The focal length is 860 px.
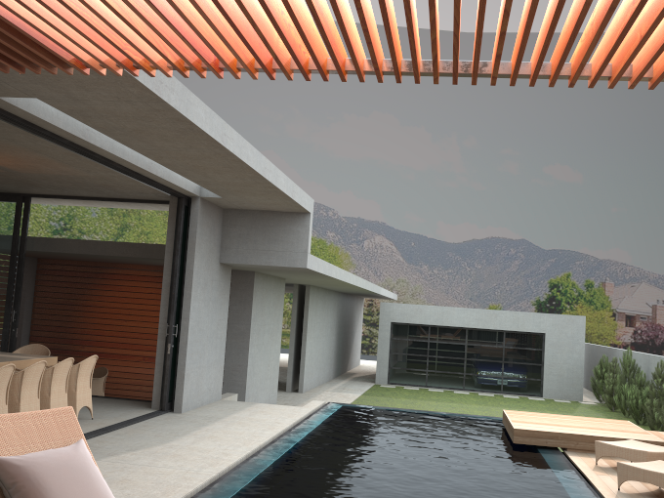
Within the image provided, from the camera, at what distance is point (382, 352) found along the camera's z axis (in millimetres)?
29667

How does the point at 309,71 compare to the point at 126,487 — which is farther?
the point at 126,487

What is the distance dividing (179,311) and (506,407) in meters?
13.8

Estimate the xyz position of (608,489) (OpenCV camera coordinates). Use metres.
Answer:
(2.94, 2.55, 9.37)

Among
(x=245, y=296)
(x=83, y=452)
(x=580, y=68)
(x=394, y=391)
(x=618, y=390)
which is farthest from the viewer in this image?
(x=394, y=391)

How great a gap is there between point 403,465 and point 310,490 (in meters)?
2.06

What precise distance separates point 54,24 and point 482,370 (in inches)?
1032

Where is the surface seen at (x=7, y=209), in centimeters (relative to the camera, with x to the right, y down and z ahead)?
(-548, -67, 1438)

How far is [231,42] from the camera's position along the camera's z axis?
467cm

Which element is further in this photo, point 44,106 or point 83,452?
point 44,106

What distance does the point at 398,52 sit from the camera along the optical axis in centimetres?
485

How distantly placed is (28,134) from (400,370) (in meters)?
22.2

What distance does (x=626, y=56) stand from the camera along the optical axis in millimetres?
4520

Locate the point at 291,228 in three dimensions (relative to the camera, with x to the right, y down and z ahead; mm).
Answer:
(-679, -353, 14363)

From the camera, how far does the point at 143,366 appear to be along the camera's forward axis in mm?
17670

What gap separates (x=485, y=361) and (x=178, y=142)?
22.3m

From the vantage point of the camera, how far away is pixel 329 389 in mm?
25947

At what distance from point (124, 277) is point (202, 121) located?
10549 mm

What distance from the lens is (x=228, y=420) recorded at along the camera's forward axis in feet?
41.2

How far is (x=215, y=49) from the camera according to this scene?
4758 millimetres

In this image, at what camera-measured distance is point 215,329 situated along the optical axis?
14.5 meters

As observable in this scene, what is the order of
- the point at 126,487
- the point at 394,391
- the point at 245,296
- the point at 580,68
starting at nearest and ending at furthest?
1. the point at 580,68
2. the point at 126,487
3. the point at 245,296
4. the point at 394,391

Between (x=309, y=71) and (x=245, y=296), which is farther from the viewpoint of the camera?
(x=245, y=296)
